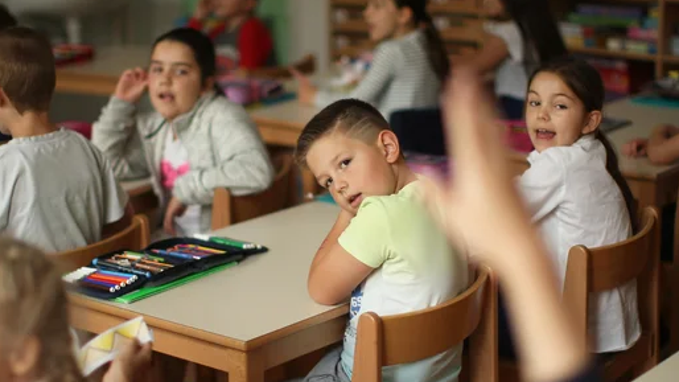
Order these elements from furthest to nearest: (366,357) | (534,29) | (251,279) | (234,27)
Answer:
(234,27) > (534,29) > (251,279) > (366,357)

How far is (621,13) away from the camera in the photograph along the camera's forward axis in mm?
6310

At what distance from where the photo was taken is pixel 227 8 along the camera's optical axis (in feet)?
18.8

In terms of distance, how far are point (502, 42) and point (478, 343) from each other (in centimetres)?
257

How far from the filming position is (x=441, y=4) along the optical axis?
6.81m

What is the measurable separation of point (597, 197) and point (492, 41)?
84.2 inches

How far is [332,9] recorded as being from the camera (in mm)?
7163

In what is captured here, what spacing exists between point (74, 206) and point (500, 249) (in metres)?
2.15

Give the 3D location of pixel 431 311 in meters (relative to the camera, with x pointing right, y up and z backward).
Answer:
(0.16, -0.21, -2.16)

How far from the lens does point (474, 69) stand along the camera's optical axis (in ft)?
3.23

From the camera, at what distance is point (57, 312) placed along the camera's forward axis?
1.50 metres

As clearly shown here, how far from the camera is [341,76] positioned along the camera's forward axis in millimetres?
4809

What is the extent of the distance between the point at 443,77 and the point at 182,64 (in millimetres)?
1257

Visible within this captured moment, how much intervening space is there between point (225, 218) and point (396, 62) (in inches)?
52.0

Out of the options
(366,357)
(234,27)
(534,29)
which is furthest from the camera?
(234,27)

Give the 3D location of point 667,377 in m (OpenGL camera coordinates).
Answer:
(0.52, -0.29, -1.93)

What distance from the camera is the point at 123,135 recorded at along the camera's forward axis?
3597 millimetres

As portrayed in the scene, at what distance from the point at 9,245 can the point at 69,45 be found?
4166mm

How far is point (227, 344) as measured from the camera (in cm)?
221

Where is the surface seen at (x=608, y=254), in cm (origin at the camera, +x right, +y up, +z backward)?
(56, -13, -256)

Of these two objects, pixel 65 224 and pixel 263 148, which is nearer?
pixel 65 224

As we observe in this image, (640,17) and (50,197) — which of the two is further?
(640,17)

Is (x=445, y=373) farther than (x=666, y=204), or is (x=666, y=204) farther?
(x=666, y=204)
